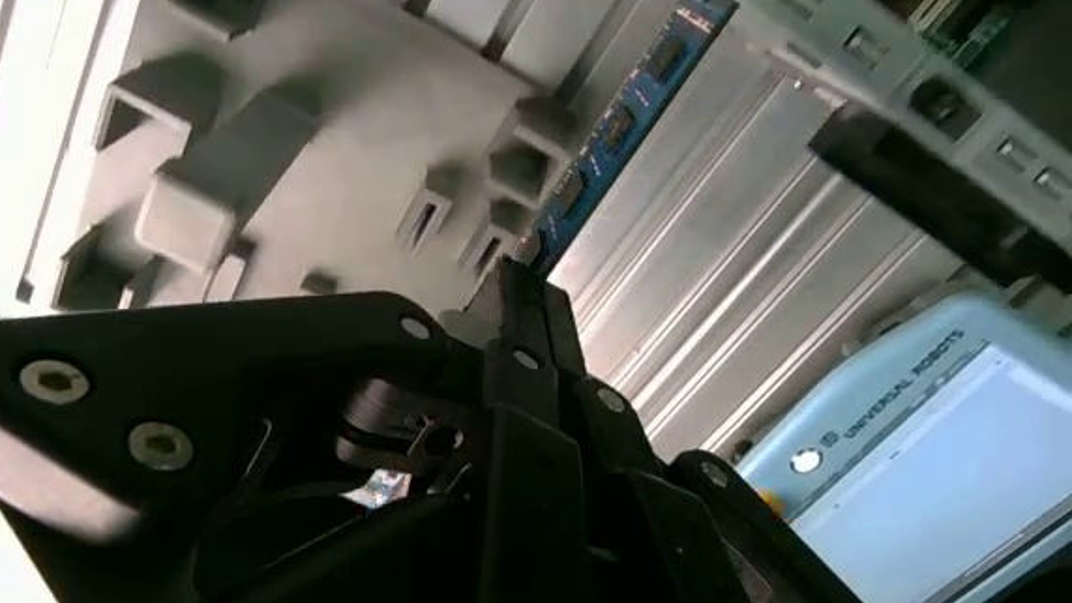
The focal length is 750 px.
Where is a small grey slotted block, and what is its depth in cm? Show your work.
Position in the image: (175, 88)
Endpoints: (104, 102), (218, 102)
Size in pixels = 218 - 104 = 114 px
Real size ~ 4.9 cm
Depth = focal length * real size / size in pixels = 750 * 4.9 / 114 = 32.2 cm
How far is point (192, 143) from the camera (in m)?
0.326
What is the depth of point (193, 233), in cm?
23.7
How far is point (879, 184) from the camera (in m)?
0.231
